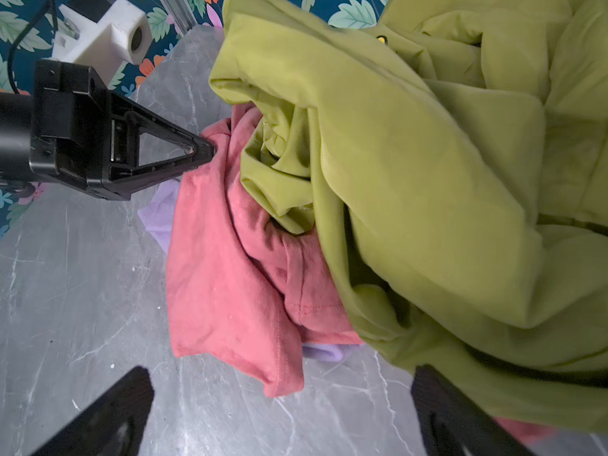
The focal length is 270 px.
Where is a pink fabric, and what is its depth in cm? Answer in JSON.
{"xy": [253, 299], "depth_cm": 18.6}
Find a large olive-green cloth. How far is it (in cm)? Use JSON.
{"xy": [449, 139], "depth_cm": 9.6}
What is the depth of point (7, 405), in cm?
31.9
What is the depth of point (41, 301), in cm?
37.5
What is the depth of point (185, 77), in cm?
51.0
